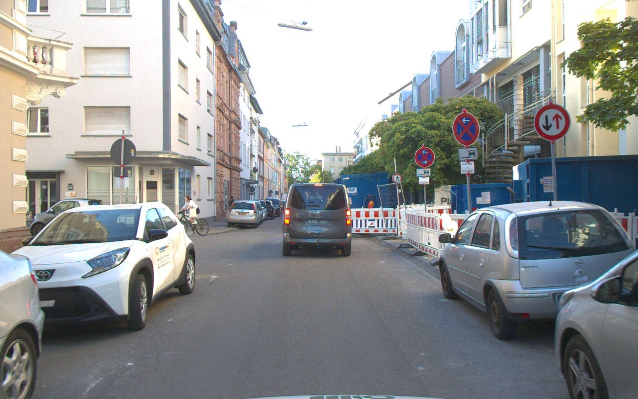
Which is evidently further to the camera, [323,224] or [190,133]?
[190,133]

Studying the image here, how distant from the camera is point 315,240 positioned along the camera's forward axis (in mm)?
13847

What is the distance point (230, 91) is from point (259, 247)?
1200 inches

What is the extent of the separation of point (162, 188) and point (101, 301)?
22128 millimetres

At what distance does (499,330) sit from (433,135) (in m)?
15.3

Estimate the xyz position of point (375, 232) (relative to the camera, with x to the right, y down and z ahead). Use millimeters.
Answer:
(2133, 1420, 22087)

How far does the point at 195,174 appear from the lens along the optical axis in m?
31.5

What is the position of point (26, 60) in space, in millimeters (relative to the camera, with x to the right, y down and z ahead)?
(-6621, -2882, 11943)

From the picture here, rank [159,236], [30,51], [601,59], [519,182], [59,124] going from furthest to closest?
[59,124] → [30,51] → [519,182] → [601,59] → [159,236]

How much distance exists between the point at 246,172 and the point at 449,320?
52.2m

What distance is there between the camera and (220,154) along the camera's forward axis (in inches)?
1564

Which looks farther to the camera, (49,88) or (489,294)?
(49,88)

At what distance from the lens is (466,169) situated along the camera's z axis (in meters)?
21.6

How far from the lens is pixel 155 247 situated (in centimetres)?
726

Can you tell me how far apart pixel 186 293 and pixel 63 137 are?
19932 mm

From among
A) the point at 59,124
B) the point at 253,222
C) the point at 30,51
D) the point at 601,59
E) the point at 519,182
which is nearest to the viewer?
the point at 601,59

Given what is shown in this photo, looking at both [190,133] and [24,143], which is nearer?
[24,143]

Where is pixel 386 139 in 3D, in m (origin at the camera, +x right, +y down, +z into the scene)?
(2.63, -2.30, 22.66)

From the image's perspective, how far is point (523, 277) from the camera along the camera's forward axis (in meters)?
5.71

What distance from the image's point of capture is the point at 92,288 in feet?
19.4

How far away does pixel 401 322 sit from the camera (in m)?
6.72

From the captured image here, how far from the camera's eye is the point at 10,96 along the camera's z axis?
11.3m

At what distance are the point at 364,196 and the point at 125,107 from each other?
12.1 metres
